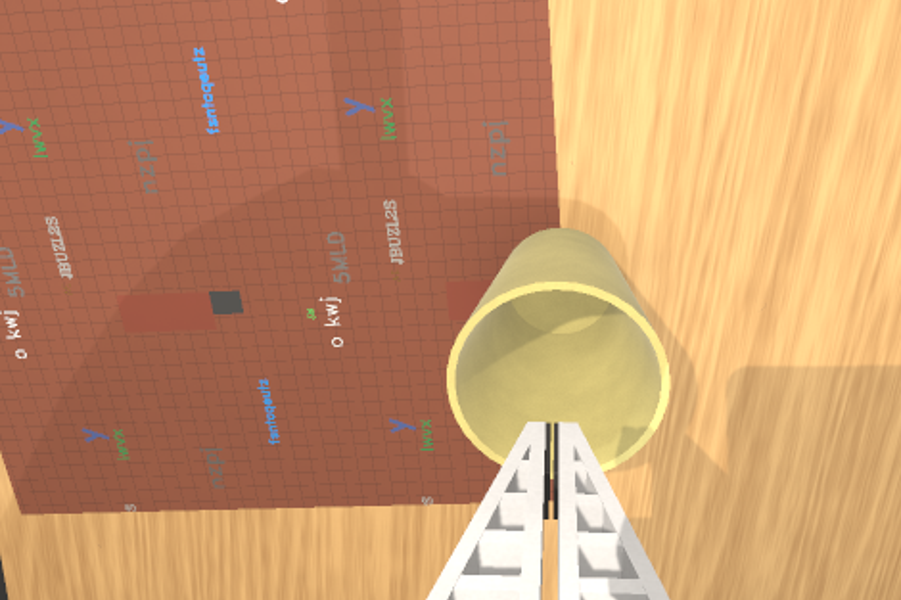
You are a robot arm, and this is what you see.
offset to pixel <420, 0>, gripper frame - 5.8 centimetres to the left, 8.8 centimetres up, 19.6 centimetres forward
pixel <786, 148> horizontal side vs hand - right
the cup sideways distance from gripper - 0.2 centimetres to the right
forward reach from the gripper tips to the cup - 17.5 centimetres
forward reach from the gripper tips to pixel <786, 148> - 19.5 centimetres
